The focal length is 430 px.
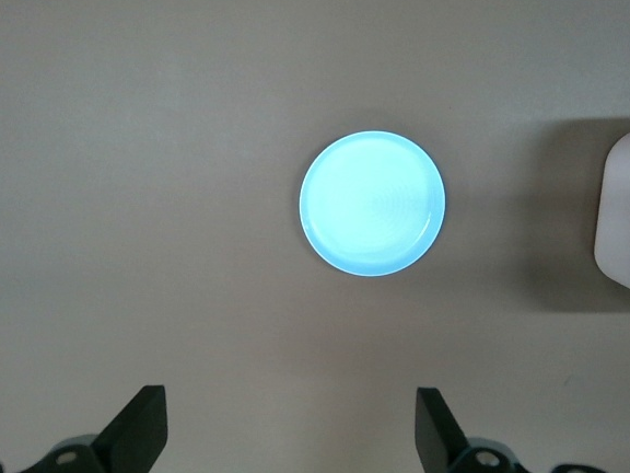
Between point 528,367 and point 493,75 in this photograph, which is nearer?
point 493,75

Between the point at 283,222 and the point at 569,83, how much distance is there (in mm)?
401

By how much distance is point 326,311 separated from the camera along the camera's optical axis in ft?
1.942

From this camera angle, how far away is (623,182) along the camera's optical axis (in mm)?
484

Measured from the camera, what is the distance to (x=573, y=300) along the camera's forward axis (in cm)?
57.7

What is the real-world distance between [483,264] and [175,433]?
1.696 feet

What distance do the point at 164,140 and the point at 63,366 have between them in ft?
1.206

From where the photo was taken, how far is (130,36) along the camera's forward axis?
0.537 metres

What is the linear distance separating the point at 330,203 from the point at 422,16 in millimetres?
253

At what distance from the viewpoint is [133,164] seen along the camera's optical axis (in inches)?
22.21

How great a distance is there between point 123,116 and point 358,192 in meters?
0.321

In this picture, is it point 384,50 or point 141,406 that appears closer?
point 141,406

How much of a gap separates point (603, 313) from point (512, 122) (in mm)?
296

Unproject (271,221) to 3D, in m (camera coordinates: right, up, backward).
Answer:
(-0.058, 0.019, -0.572)

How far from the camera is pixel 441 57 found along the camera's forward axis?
1.738 feet

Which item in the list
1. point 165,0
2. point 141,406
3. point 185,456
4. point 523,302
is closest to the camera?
point 141,406

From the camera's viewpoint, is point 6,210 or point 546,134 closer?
point 546,134

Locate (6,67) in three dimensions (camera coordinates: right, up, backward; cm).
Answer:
(-39.6, 21.6, -54.8)

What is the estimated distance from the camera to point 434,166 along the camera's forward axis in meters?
0.533

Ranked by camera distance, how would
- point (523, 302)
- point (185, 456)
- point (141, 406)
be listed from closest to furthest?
point (141, 406) < point (523, 302) < point (185, 456)

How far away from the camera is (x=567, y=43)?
1.713 feet

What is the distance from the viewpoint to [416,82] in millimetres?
536

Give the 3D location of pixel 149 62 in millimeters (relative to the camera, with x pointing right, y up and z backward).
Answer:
(-210, 219, -542)
